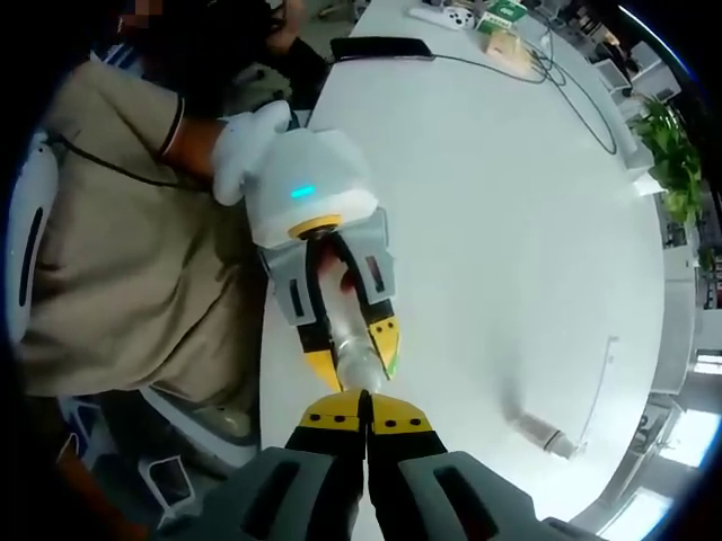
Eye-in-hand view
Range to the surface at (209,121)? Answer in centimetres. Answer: Approximately 21.4 cm.
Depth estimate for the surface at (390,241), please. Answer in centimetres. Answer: Approximately 23.3 cm.
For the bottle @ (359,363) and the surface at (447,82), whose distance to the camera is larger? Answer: The surface at (447,82).
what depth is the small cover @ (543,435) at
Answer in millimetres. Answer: Approximately 172 mm.
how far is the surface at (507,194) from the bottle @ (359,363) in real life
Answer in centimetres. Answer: Approximately 26.2 cm.
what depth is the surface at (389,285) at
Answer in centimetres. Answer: Approximately 16.5 cm.
